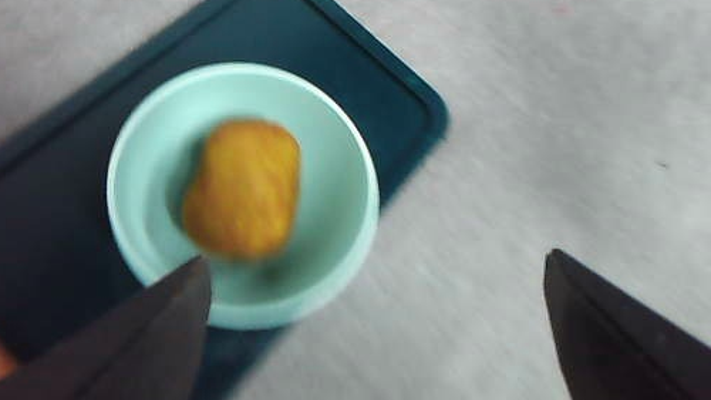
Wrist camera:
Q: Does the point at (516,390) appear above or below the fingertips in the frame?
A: below
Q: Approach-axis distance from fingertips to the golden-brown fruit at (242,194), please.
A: 166 millimetres
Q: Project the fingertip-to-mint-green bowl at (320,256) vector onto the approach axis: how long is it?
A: 167 millimetres
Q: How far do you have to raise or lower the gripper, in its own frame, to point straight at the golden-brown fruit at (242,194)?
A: 69 millimetres down
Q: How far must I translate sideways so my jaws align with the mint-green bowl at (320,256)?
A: 30 millimetres left
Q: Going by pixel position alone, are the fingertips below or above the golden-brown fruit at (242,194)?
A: below
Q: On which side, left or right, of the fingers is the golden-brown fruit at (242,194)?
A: left
